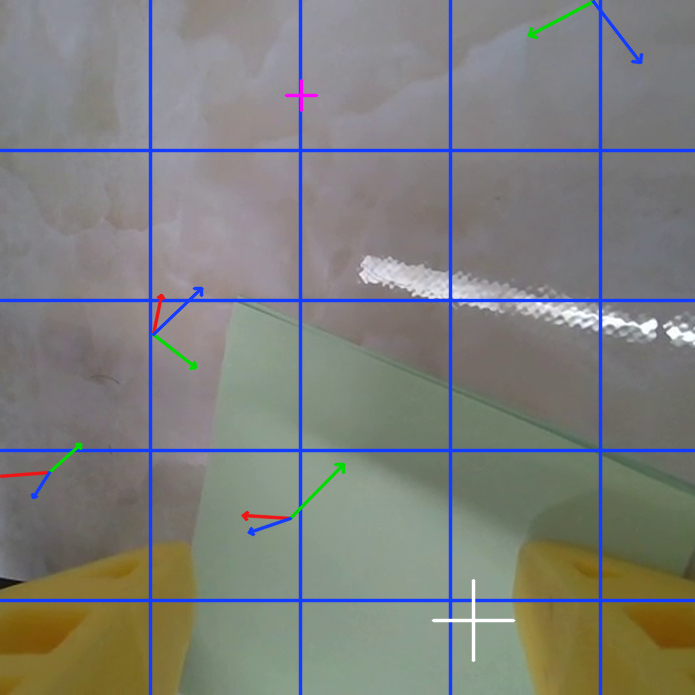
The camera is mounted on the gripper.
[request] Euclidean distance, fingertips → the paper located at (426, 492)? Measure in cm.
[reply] 1.9 centimetres away.
